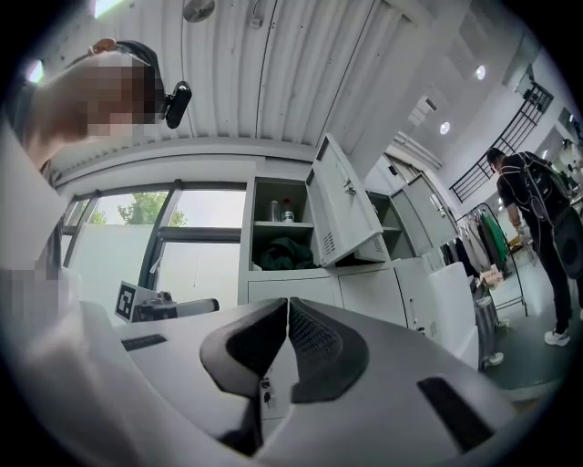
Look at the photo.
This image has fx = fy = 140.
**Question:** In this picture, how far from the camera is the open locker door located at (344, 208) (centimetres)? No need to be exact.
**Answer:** ~37 cm

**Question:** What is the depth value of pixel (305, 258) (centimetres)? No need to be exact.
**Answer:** ~59 cm

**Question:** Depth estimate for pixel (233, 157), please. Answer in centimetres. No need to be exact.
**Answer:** ~130 cm

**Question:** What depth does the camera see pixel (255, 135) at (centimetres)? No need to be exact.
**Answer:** ~135 cm

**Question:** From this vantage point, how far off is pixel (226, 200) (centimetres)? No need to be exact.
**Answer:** ~144 cm

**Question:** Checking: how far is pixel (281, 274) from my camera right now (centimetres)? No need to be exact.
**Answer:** ~41 cm

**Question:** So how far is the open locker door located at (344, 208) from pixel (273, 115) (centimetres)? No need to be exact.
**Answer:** ~143 cm

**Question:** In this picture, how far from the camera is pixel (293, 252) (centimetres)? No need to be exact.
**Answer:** ~57 cm

